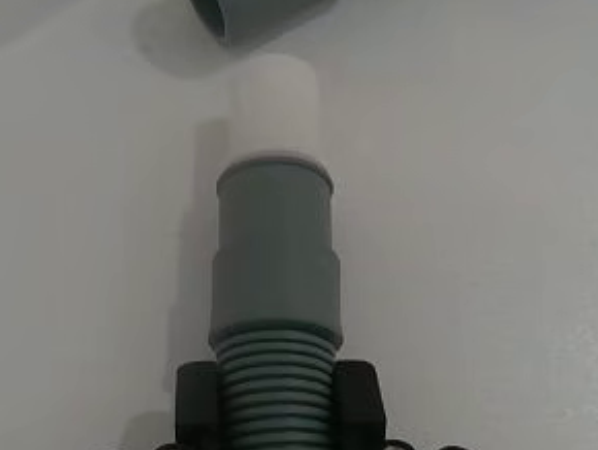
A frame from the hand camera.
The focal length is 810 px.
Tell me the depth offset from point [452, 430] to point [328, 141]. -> about 3.3 centimetres
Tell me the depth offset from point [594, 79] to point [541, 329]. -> about -3.9 centimetres
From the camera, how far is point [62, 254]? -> about 18.9 centimetres
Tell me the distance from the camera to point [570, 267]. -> about 19.2 centimetres
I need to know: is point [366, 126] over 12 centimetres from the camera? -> yes
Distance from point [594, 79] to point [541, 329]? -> about 7.7 centimetres
